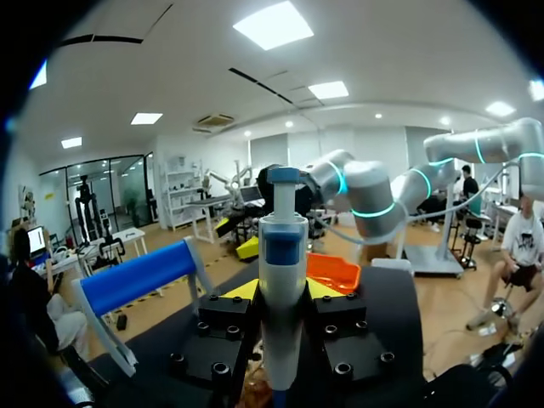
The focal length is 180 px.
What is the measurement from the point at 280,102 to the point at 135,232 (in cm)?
333.0

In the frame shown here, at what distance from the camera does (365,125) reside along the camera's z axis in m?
4.331

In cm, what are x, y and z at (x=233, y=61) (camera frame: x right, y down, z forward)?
(-57.4, -183.2, 155.9)

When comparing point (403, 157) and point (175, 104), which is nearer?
point (175, 104)

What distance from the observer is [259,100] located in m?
2.982

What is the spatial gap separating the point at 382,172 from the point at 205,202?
320.5 centimetres

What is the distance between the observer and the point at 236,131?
183.20 inches

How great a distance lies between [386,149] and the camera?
13.859ft

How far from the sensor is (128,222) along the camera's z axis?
4046 mm

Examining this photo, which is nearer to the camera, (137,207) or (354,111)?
(354,111)

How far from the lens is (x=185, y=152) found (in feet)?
14.493

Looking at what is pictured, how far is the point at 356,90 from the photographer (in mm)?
2445

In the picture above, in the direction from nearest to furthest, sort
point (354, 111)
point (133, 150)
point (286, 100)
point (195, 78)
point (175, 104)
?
point (195, 78)
point (175, 104)
point (286, 100)
point (354, 111)
point (133, 150)

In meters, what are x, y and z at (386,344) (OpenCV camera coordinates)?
(0.258, 0.323, 0.294)

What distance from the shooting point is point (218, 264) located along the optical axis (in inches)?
91.18

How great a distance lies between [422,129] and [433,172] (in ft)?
17.442

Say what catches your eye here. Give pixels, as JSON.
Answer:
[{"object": "pipette", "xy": [282, 280]}]

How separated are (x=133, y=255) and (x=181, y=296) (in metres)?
1.843
